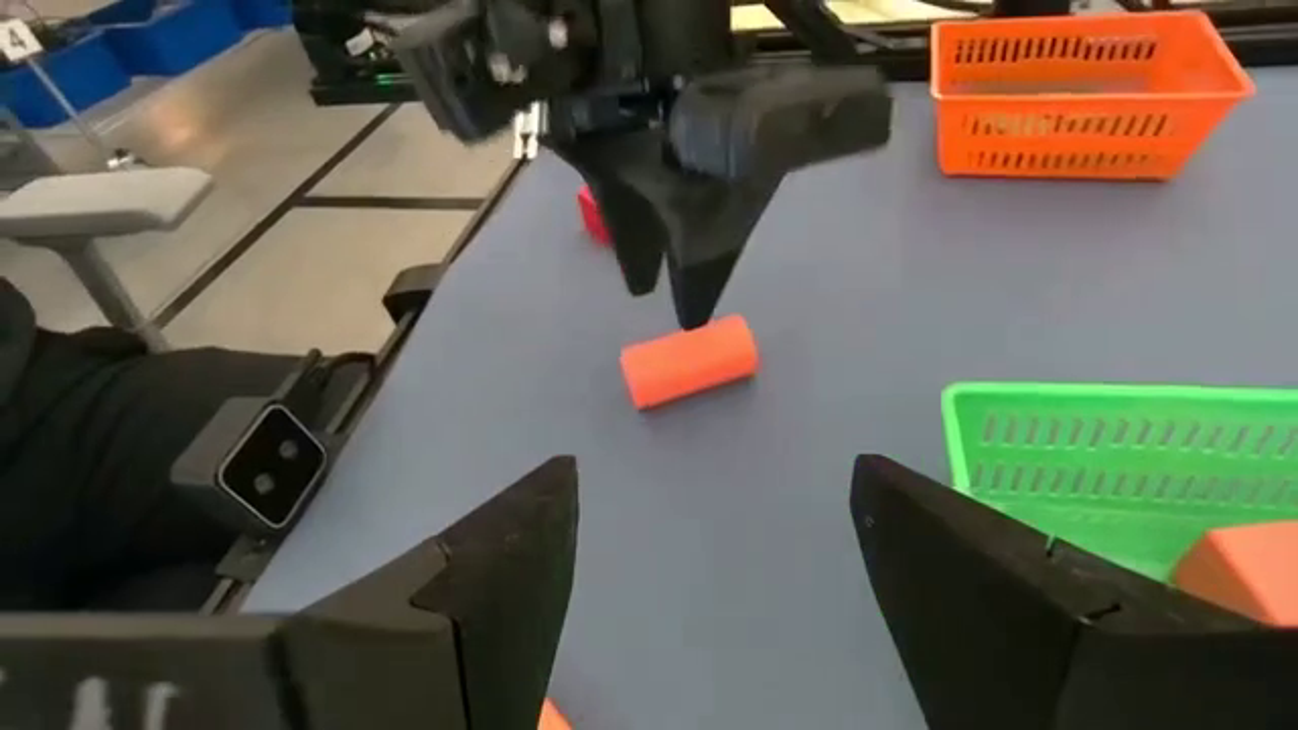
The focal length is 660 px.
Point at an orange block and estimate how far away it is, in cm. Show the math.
Location: (682, 363)
Edge pixels: (627, 380), (753, 341)
Apparent size = √((753 − 627)² + (380 − 341)²) = 132 px
Real size ≈ 6.1 cm
Depth = focal length × real size / apparent size = 660 × 6.1 / 132 = 30.5 cm
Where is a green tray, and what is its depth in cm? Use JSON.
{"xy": [1128, 467], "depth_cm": 22.9}
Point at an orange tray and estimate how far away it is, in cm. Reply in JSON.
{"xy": [1025, 118], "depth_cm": 36.0}
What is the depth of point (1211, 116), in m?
0.335
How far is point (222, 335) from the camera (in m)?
1.744
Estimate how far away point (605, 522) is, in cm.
27.4
